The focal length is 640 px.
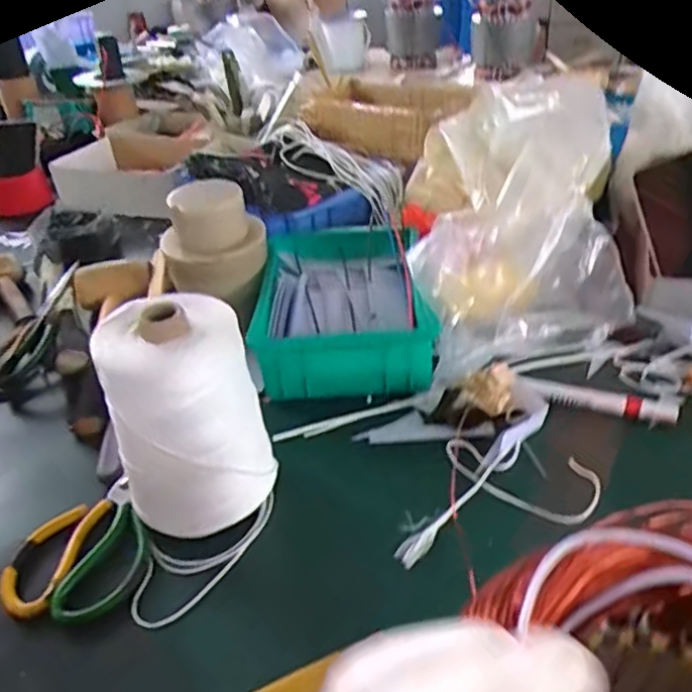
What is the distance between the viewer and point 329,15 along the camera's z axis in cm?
229.4

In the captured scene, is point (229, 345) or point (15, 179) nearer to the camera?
point (229, 345)

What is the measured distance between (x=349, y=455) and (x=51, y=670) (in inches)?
10.83

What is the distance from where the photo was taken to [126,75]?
1.389 metres

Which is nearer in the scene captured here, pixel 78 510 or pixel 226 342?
pixel 226 342

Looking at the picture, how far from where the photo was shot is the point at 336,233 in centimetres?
82.5

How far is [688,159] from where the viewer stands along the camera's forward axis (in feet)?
2.207

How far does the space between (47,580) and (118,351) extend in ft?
0.579

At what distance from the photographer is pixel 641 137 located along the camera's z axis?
0.754 m

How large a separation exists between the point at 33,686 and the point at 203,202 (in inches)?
17.99

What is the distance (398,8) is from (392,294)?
1.318 meters

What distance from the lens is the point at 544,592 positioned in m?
0.224

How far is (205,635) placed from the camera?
0.452 metres

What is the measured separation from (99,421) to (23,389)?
14.9cm

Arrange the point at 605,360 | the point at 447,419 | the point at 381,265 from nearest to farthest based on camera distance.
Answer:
the point at 447,419 < the point at 605,360 < the point at 381,265

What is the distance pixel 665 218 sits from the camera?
695mm

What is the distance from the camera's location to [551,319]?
75.3 centimetres

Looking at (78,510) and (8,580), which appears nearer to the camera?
(8,580)

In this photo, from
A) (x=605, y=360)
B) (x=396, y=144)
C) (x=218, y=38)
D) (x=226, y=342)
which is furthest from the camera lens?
(x=218, y=38)

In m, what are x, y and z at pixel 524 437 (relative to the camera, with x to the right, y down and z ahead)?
(0.154, 0.079, 0.554)

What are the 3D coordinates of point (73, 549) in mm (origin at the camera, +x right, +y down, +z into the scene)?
(-209, 156, 490)

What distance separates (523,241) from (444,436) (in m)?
0.263

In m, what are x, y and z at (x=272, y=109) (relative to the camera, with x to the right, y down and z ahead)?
(-0.134, -0.432, 1.169)
